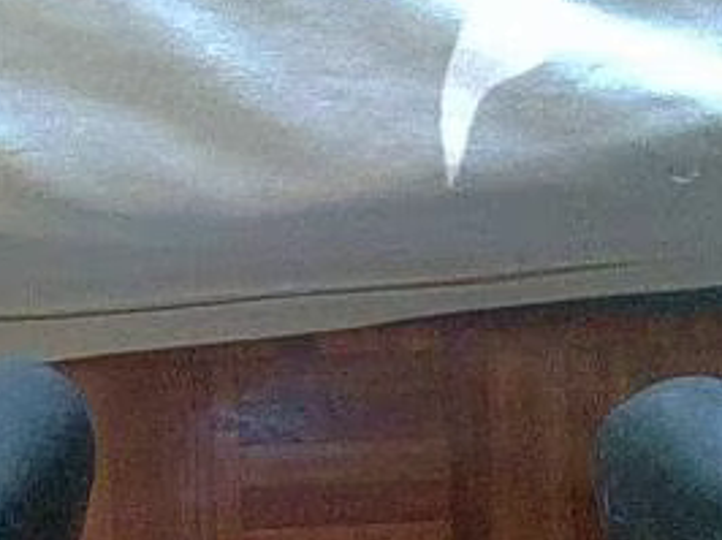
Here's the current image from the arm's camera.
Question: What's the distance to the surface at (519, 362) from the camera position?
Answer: Close to 27.4 in.

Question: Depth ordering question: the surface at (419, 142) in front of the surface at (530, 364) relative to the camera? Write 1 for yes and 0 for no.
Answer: 1

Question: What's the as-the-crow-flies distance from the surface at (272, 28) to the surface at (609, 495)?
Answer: About 6.0 in.

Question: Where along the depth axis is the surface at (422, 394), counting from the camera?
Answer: The depth is 27.0 in.

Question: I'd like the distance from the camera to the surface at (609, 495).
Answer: It's roughly 4.2 in from the lens.

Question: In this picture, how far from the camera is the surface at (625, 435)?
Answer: Depth: 4.0 in.

